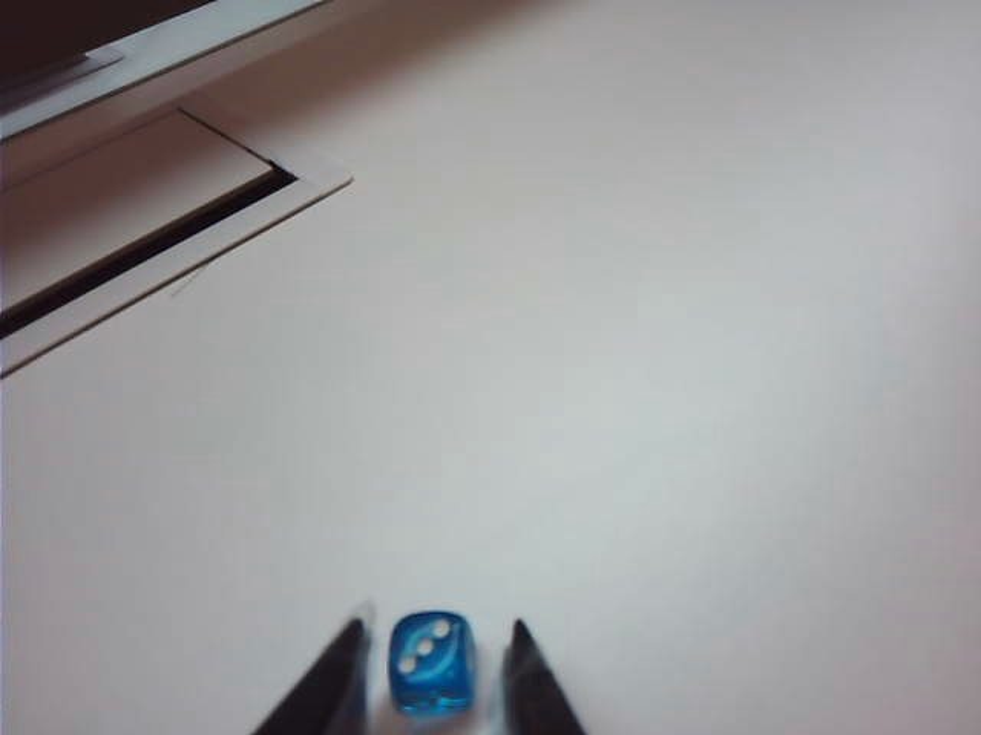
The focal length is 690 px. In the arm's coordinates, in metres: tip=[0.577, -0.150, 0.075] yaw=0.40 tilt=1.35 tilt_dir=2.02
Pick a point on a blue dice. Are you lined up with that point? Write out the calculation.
Blue dice: at (433, 665)
Where the gripper would land, going straight down: (445, 664)
Offset right in the picture: about -0.002 m
Offset up in the picture: about 0.001 m
Picture right, in the arm's axes = (cos(yaw), sin(yaw)) = (cos(0.40), sin(0.40)) = (0.921, 0.389)
Picture up, in the arm's axes = (-sin(yaw), cos(yaw)) = (-0.389, 0.921)
Move = offset right * picture right + offset up * picture up = -0.002 * (0.921, 0.389) + 0.001 * (-0.389, 0.921) = (-0.002, 0.000) m
Target = tip + move = (0.577, -0.150) + (-0.002, 0.000) = (0.575, -0.150) m
Distance to move = sqrt((-0.002)^2 + 0.000^2) = 0.002 m
Lined up (within 0.02 m)? 0.002 < 0.02, so yes
